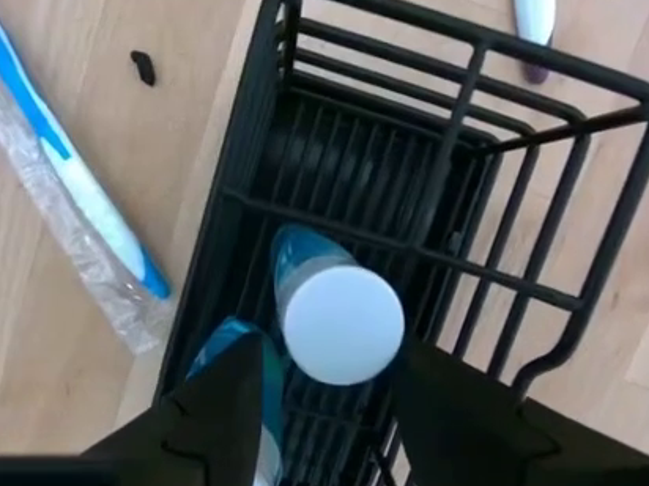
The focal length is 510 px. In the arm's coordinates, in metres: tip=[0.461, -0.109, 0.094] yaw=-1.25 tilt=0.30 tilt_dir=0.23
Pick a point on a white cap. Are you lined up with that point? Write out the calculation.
White cap: at (344, 321)
Spot straight below the gripper: (326, 351)
Offset right in the picture ≈ 0.002 m
Offset up in the picture ≈ 0.009 m
Picture right, in the arm's axes = (cos(yaw), sin(yaw)) = (cos(-1.25), sin(-1.25)) = (0.315, -0.949)
Picture up, in the arm's axes = (-sin(yaw), cos(yaw)) = (0.949, 0.315)
Move = offset right × picture right + offset up × picture up = 0.002 × (0.315, -0.949) + 0.009 × (0.949, 0.315) = (0.009, 0.001) m
New position = tip + move = (0.461, -0.109) + (0.009, 0.001) = (0.470, -0.108) m
Distance to move = √(0.009² + 0.001²) = 0.009 m
Lined up (within 0.02 m)? 0.009 < 0.02, so yes
